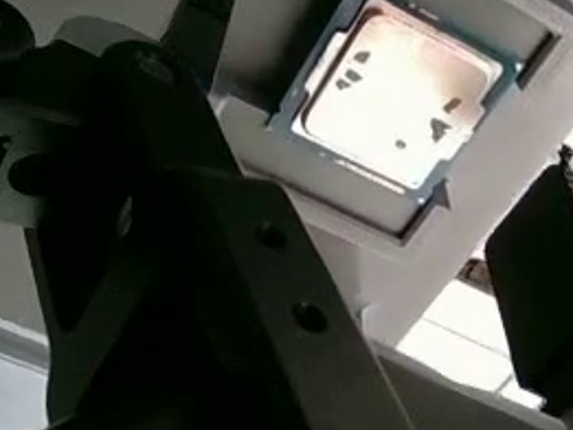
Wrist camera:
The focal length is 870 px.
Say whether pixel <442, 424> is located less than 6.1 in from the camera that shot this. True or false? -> true
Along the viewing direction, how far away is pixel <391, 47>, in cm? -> around 16.2 cm
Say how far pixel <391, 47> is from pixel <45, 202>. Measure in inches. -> around 3.1 in
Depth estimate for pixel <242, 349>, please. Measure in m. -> around 0.079 m
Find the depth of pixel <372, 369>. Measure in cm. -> around 8.0 cm
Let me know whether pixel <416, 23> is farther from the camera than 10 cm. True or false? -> true
